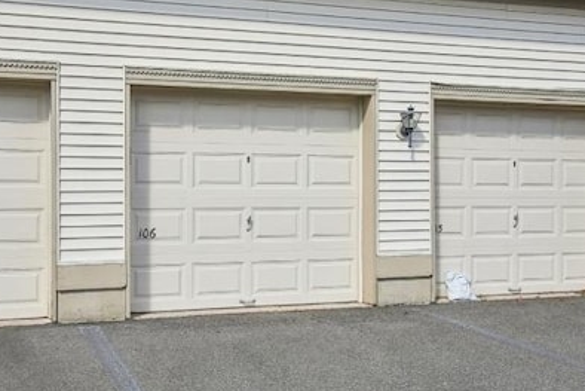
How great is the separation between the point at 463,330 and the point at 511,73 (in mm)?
3134

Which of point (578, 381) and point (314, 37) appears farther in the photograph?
point (314, 37)

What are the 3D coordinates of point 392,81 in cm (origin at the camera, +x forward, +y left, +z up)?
(847, -104, 120)

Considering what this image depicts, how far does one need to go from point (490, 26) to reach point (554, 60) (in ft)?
2.96

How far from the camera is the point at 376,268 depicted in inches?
331

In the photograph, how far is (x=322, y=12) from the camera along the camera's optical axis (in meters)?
8.19

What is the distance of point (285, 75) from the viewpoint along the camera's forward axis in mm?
8046

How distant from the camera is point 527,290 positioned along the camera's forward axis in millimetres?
9325

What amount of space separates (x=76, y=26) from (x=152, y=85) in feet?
2.87

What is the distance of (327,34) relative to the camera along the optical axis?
27.0 feet

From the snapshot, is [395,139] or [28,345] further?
[395,139]

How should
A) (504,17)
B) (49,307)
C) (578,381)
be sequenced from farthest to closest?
(504,17) > (49,307) > (578,381)

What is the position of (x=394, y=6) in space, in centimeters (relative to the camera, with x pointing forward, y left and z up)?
(844, -106, 197)

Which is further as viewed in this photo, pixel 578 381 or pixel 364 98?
pixel 364 98

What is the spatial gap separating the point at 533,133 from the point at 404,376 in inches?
176

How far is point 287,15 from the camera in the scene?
26.4ft

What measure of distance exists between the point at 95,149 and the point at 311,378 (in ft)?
9.96

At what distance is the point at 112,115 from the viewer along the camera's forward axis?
7.44 metres

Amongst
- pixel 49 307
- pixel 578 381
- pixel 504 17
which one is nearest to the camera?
pixel 578 381

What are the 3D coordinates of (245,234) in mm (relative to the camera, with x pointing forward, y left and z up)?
(8154, 472, -387)

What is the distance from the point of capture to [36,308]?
747cm

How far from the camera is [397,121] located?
8486mm

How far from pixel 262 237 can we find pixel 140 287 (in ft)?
4.32
